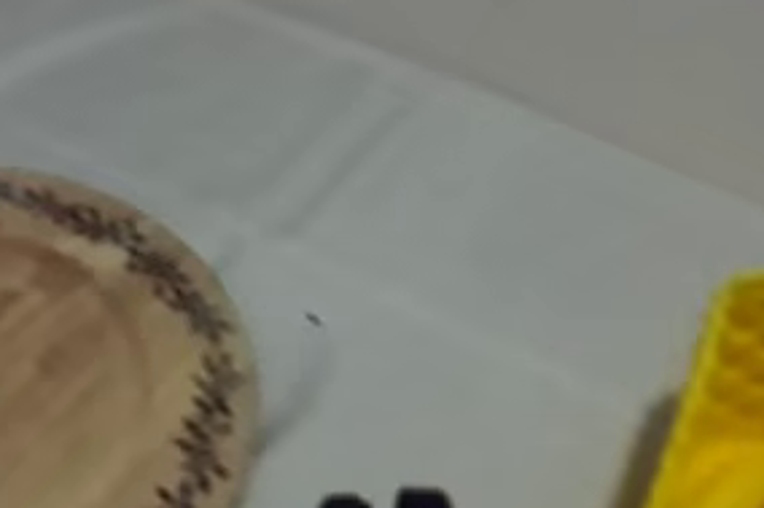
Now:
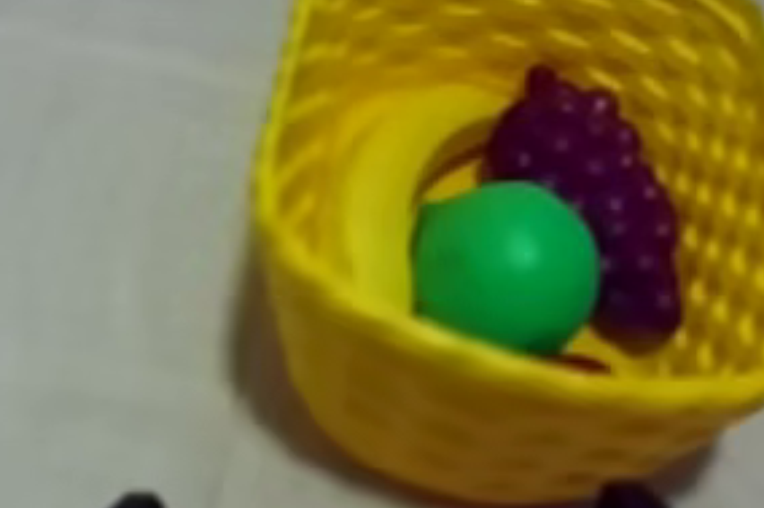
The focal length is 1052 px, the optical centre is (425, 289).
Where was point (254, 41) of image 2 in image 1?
[625, 367]
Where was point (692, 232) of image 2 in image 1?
out of view
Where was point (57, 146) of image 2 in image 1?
[451, 427]
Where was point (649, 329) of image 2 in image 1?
out of view
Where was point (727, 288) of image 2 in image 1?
out of view
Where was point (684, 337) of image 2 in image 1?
out of view
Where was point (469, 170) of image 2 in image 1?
out of view
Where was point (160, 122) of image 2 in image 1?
[539, 425]
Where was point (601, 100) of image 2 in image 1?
out of view
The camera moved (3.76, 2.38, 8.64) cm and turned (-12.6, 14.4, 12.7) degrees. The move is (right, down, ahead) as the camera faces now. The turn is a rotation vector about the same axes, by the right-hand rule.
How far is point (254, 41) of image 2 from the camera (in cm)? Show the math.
Same point in image 1: (625, 367)
Lens distortion: too large to triangulate
Depth ≈ 45.5 cm
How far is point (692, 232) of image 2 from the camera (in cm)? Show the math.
Same point in image 1: out of view, so can't triangulate
Depth ≈ 40.1 cm
